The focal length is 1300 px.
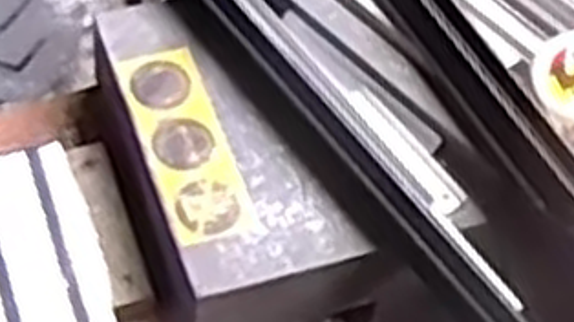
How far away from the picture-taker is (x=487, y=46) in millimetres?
867

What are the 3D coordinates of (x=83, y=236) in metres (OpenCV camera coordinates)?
(-0.129, 0.048, 0.821)

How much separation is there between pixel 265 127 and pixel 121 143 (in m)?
0.108

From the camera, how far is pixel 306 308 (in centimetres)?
83.0

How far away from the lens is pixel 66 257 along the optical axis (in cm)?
81.1

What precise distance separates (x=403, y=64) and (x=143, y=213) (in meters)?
0.195

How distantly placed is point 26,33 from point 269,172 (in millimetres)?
283

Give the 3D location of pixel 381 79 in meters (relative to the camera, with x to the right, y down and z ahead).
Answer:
(0.061, -0.053, 0.854)

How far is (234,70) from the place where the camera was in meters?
0.865

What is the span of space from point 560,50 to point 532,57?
0.018 m

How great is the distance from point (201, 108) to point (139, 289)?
0.403 ft

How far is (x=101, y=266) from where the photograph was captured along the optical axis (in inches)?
31.96

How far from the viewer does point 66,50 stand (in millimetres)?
986

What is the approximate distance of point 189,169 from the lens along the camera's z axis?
2.668 ft

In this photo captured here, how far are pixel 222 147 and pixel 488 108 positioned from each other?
17.6cm

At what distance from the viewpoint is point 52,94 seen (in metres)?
0.966

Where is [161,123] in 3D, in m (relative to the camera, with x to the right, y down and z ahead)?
(-0.080, -0.024, 0.828)

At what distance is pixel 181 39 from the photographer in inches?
34.16
